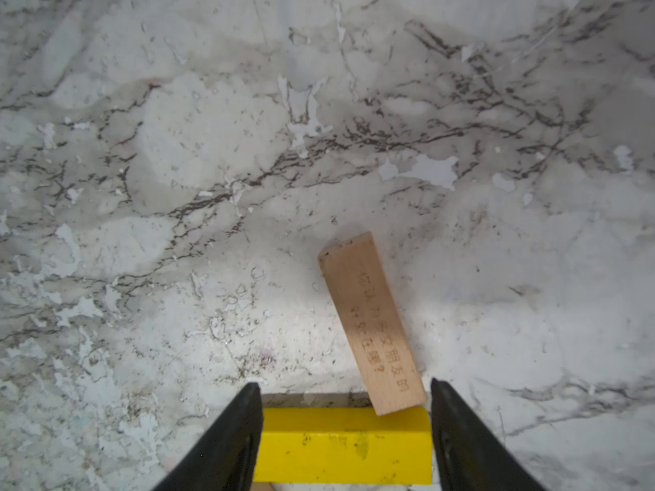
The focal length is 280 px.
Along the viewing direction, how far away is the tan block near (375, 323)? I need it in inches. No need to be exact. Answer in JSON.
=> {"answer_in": 5}
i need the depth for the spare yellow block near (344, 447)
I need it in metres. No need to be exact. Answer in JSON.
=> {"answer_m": 0.13}
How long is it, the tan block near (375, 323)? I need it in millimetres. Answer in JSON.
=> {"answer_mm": 77}
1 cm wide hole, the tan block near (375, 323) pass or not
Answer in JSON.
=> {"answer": false}
